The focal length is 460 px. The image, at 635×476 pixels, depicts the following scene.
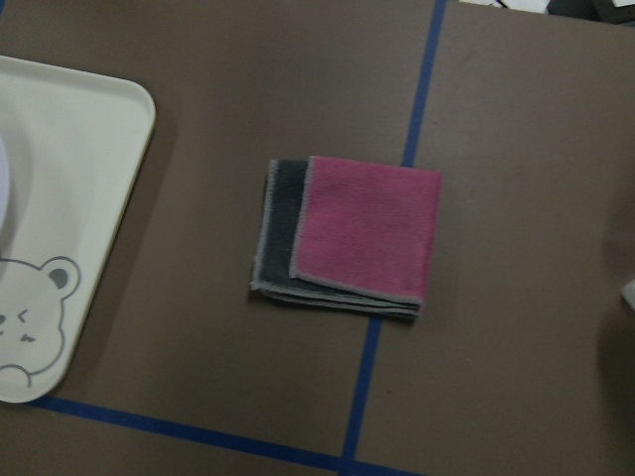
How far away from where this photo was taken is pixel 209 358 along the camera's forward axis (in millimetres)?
351

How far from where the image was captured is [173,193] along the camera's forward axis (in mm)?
380

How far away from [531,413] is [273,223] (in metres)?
0.24

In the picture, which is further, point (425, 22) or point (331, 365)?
point (425, 22)

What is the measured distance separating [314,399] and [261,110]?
0.24 m

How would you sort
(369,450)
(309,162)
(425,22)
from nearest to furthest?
(369,450), (309,162), (425,22)

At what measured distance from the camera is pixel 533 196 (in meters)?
0.38

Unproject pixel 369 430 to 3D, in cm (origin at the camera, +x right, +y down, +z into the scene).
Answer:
(3.8, 14.4, 33.8)

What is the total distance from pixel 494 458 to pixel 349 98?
30.7cm

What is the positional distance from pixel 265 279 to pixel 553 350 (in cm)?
22.7

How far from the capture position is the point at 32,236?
0.37 m

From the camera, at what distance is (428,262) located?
35.5 cm

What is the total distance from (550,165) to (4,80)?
18.79 inches

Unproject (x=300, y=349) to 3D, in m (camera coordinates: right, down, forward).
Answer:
(-0.014, 0.087, 0.351)

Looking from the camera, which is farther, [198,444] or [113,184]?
[113,184]

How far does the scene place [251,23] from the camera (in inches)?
16.38

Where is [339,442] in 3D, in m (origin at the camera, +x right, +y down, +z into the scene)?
(0.016, 0.152, 0.336)

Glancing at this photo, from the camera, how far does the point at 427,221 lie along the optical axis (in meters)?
0.36

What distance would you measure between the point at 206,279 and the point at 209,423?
0.11 metres

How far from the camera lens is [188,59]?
40.8cm

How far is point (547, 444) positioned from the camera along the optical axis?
1.095 ft

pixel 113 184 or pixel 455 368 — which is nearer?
pixel 455 368

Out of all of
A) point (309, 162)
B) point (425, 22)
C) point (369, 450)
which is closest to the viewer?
point (369, 450)
